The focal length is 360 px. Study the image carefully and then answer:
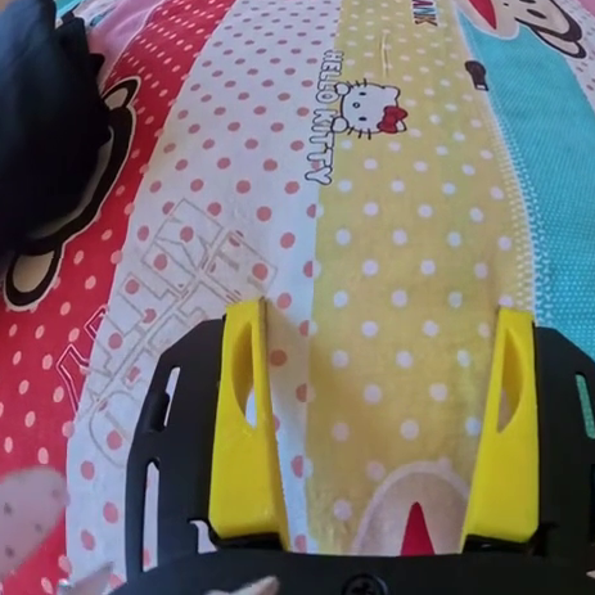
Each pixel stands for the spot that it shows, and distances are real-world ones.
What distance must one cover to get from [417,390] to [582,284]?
125mm

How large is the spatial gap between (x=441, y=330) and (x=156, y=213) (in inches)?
7.43

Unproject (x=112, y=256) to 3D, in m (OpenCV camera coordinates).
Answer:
(-0.120, -0.027, 0.223)

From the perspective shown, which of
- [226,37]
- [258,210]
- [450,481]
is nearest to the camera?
[450,481]

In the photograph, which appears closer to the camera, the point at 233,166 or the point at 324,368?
the point at 324,368

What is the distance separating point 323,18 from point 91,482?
431 millimetres

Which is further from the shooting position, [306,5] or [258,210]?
[306,5]

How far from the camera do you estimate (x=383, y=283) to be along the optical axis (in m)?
0.186

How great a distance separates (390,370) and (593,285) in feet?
0.457

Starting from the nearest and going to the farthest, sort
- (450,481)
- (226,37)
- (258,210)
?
1. (450,481)
2. (258,210)
3. (226,37)

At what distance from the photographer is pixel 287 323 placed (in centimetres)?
18.4

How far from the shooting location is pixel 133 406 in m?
0.176

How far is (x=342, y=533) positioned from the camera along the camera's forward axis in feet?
0.447

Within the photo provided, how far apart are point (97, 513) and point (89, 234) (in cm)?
17.5

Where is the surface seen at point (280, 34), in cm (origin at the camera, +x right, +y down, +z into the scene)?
(-2.9, -25.7, 30.8)

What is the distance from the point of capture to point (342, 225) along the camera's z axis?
205mm

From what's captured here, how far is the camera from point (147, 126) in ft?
0.894

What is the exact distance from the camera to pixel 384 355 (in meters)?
0.169

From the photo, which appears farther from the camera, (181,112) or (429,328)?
(181,112)

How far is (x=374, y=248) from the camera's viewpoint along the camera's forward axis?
0.642 feet

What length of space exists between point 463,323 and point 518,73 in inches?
10.93

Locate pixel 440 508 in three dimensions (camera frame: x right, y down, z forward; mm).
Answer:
(58, 92, 133)

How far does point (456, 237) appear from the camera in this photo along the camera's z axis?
0.631 ft
